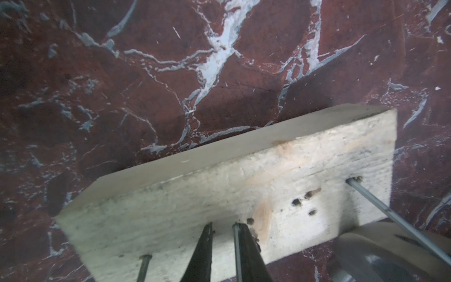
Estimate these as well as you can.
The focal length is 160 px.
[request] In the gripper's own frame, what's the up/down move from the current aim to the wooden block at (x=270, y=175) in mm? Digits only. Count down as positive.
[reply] -29
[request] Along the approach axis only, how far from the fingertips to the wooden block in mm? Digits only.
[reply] 12
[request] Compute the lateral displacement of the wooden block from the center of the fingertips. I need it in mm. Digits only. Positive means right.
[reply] 26
